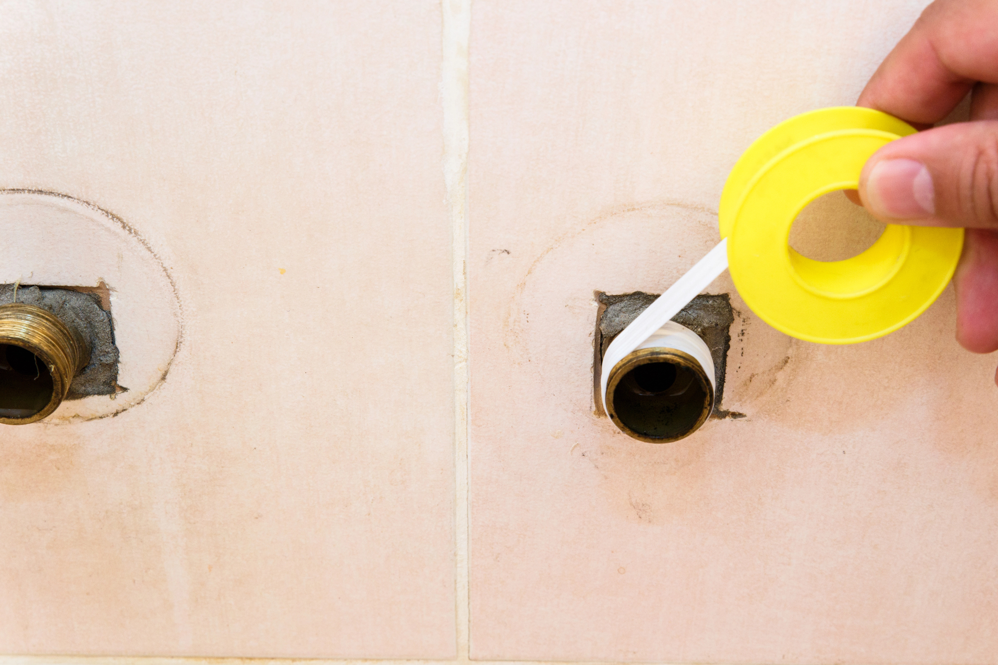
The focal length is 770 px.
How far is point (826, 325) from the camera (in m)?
0.143
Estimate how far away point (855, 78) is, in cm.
14.4
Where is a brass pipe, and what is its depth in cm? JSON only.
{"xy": [658, 394], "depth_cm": 15.7}
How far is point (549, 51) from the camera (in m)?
0.144
